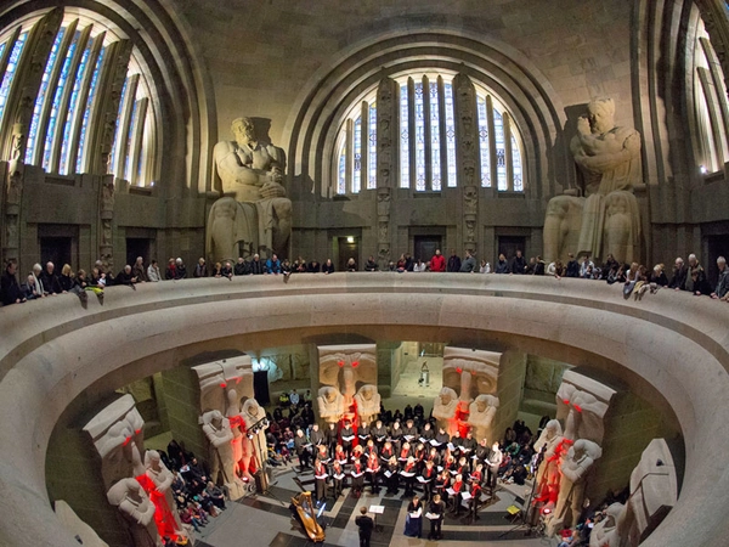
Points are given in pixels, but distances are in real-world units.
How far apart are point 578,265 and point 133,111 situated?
13815 mm

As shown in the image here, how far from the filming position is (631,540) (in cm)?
606

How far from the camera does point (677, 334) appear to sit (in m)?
8.01

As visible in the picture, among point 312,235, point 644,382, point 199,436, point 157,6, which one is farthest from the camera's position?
point 312,235

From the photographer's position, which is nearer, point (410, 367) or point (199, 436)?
point (199, 436)

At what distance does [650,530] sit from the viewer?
5578mm

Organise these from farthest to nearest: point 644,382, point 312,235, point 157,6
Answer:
point 312,235
point 157,6
point 644,382

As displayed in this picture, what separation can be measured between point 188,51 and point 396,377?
12265 mm

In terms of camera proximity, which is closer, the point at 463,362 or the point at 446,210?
the point at 463,362

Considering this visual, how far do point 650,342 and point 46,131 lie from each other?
583 inches

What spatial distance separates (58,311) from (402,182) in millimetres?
12242

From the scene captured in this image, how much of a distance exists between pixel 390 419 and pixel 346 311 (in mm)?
3073

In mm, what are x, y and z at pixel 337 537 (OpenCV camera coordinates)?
(-491, 4745, 9383)

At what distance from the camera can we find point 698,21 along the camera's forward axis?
13562 mm

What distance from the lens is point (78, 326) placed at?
8.92m

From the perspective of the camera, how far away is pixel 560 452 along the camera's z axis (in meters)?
9.49

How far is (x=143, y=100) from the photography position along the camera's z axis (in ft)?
53.9

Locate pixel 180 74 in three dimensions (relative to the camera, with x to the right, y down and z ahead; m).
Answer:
(-5.76, -6.21, 16.34)

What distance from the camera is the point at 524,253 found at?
17.7m

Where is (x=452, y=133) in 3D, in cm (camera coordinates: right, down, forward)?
(304, -484, 1803)

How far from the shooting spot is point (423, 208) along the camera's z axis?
17625 mm

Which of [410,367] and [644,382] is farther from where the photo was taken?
[410,367]

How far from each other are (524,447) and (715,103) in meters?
10.6
